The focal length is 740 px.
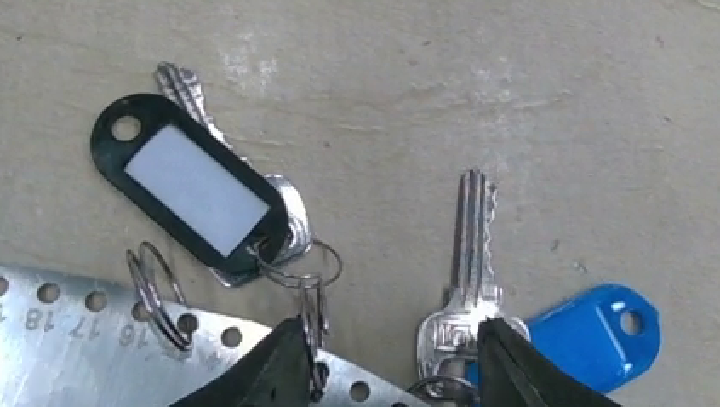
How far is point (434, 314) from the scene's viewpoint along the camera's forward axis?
165mm

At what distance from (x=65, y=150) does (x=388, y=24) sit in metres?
0.08

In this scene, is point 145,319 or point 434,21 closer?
point 145,319

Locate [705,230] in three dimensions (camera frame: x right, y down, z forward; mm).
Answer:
(86, 7, 179)

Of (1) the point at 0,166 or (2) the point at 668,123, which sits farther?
(2) the point at 668,123

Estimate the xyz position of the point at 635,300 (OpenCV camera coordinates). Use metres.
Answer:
(0.063, 0.022, 0.165)

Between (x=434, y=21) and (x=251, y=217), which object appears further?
(x=434, y=21)

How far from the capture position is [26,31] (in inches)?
6.55

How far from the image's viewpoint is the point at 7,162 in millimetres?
160

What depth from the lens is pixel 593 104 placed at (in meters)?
0.18

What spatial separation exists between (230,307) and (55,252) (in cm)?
3.8

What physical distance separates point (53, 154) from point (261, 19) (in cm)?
5.5

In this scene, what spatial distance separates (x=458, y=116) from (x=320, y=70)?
3.5 cm

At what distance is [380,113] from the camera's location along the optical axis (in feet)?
0.57

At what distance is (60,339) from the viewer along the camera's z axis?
150mm

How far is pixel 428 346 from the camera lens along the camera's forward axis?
0.16 metres

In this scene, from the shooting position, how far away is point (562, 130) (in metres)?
0.18

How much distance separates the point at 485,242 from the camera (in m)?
0.17

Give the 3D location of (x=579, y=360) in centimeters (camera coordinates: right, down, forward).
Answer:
(4.7, 3.4, 15.8)

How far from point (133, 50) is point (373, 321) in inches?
3.20
